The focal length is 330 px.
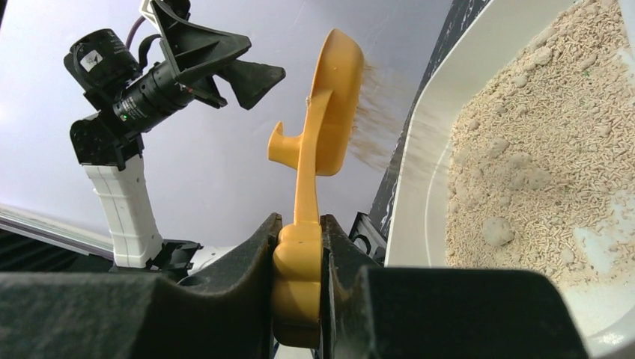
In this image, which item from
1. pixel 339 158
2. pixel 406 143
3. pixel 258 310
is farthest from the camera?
pixel 406 143

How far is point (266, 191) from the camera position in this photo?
0.823 meters

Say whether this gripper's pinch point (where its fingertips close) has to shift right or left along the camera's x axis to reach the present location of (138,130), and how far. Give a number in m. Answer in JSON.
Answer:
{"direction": "left", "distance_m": 0.230}

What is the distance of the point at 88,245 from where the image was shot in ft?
2.553

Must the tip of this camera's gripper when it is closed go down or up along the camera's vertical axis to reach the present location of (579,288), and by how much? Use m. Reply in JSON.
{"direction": "down", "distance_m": 0.057}

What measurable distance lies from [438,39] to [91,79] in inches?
27.16

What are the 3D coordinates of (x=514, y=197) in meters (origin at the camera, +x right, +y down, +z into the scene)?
(0.187, 0.014, 0.307)

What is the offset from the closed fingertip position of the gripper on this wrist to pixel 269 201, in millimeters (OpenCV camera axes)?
(-117, 30, 678)

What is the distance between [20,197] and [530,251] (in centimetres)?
104.0

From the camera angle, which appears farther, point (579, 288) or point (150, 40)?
point (150, 40)

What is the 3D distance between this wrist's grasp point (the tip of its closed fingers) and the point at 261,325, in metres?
0.058

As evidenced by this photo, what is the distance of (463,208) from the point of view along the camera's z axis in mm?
377

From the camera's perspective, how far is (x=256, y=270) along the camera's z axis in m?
0.089

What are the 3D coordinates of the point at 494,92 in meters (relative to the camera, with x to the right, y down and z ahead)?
(0.215, -0.110, 0.393)

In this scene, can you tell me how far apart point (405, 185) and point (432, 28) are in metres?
0.543

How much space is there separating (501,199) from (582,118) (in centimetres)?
9.7

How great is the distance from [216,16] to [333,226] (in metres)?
0.791

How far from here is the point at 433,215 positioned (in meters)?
0.428

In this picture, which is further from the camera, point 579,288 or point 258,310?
point 579,288

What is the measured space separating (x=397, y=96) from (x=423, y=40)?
0.146 metres

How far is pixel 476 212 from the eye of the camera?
355 mm

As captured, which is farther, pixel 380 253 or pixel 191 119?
pixel 191 119

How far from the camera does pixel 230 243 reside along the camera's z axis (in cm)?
83.7

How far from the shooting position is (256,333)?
0.296ft

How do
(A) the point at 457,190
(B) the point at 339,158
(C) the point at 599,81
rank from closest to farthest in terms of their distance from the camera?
(B) the point at 339,158
(C) the point at 599,81
(A) the point at 457,190

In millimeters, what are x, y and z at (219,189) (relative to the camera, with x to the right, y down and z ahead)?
(-247, 17, 813)

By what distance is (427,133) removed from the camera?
47.4 cm
